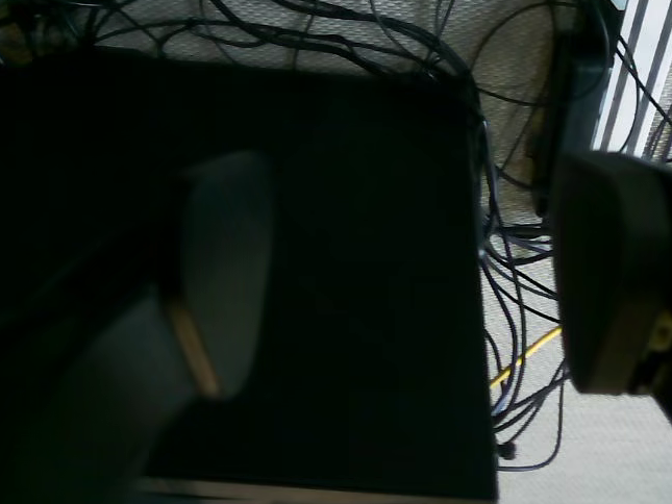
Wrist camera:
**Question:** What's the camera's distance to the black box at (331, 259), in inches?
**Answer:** About 15.3 in

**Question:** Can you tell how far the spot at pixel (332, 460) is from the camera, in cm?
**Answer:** About 27.6 cm

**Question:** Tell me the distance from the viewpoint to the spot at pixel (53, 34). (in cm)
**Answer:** About 67.5 cm

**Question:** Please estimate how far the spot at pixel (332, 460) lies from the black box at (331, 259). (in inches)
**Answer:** About 5.8 in

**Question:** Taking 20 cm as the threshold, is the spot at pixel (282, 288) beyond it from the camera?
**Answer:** Yes

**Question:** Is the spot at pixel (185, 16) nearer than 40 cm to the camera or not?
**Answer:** No

